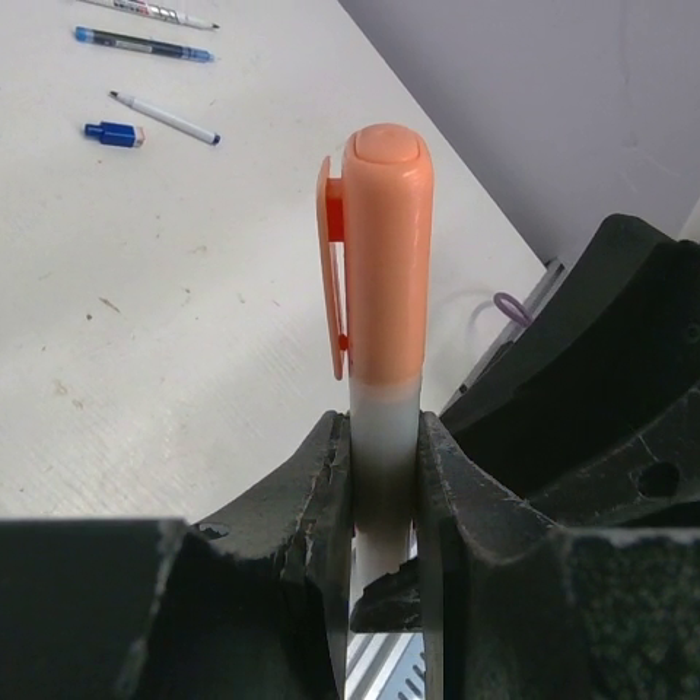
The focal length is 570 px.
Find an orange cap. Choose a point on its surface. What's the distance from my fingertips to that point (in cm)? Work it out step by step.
Where the fingertips would meet: at (386, 425), depth ≈ 14.9 cm
Orange cap: at (374, 210), depth ≈ 8.4 cm
Forward = object depth - fingertip depth = 8.4 - 14.9 = -6.5 cm
Right of the fingertips ≈ -0.2 cm
Down from the fingertips ≈ -3.9 cm
Distance = √(forward² + right² + down²) = √((-6.5)² + (-0.2)² + (-3.9)²) = 7.6 cm
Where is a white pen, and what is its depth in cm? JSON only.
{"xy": [133, 102], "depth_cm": 44.8}
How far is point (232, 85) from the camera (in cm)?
52.8
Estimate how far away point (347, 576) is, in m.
0.120
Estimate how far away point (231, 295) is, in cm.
44.2
